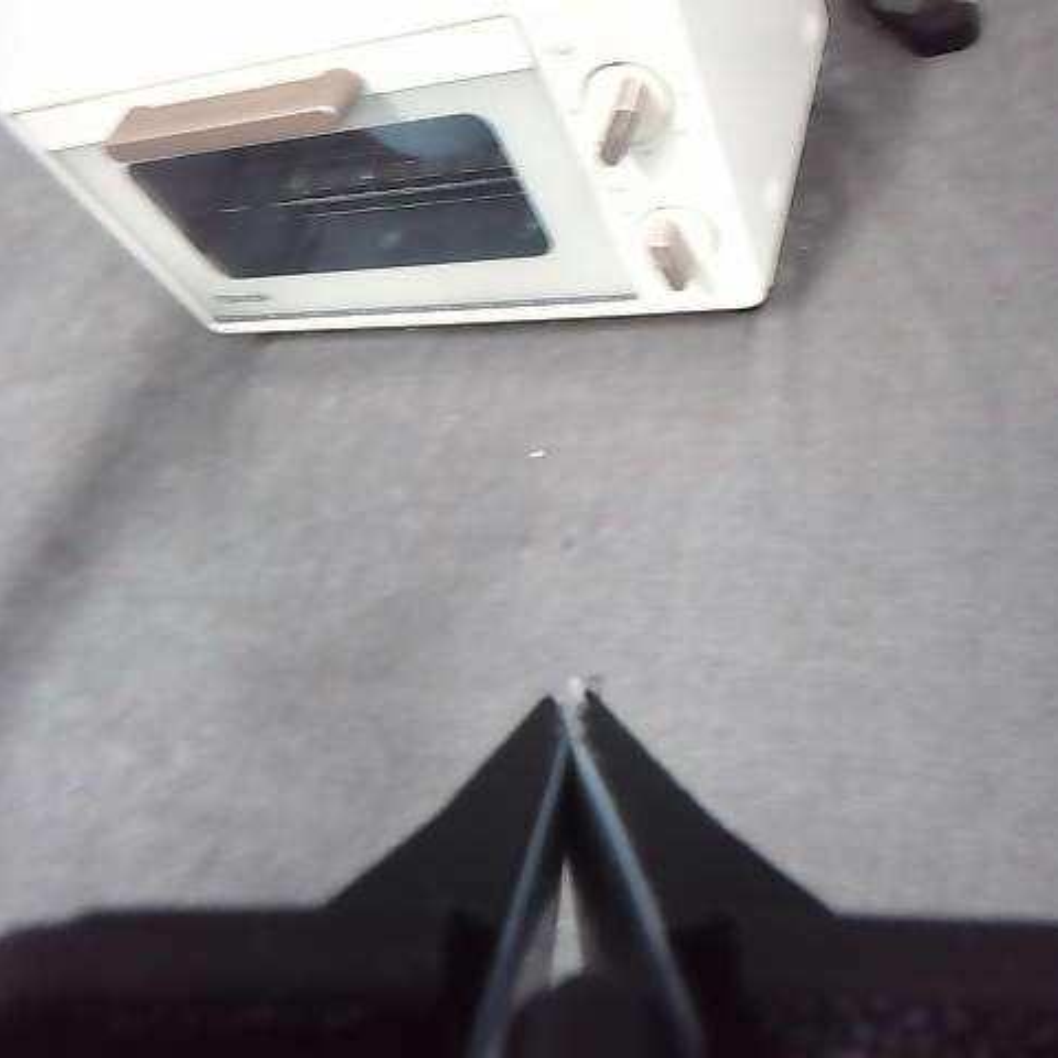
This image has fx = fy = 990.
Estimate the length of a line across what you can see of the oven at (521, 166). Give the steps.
Physical size ≈ 39.4 cm
Edges: (42, 166), (799, 166)
Size in the image = 799 - 42 = 757 px
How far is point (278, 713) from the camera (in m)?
0.50
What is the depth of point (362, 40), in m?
0.40
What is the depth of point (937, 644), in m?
0.40
